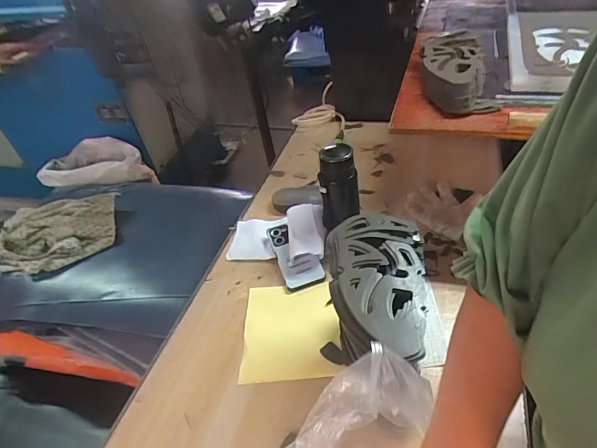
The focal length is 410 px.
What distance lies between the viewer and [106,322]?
117.7 centimetres

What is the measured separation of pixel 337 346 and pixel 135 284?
0.84 m

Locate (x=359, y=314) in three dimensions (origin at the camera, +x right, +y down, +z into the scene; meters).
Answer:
(0.074, 0.109, 0.497)

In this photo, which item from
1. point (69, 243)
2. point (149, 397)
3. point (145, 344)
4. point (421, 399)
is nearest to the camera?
point (421, 399)

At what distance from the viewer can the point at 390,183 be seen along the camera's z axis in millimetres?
1111

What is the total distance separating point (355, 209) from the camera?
2.816ft

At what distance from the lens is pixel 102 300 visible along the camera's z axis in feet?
3.98

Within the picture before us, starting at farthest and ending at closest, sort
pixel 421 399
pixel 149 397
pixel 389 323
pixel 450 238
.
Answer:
1. pixel 450 238
2. pixel 149 397
3. pixel 389 323
4. pixel 421 399

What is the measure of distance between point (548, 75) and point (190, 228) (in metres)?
1.13

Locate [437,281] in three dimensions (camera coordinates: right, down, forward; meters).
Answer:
(0.271, 0.112, 0.783)

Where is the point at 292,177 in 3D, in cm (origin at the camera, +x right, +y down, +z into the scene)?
(-1.4, -12.9, 116.1)

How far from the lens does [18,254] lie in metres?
1.39

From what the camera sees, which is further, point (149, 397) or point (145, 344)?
point (145, 344)

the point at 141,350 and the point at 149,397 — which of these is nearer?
the point at 149,397

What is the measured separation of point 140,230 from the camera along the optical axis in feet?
4.76

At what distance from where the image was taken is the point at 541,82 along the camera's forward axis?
75.5 centimetres

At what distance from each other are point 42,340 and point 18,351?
21.2 centimetres

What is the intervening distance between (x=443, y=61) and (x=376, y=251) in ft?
1.57

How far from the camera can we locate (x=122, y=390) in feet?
4.53

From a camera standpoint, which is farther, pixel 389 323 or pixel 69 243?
pixel 69 243

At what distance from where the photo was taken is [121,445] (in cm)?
67.1

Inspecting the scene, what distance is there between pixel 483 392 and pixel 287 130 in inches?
95.97
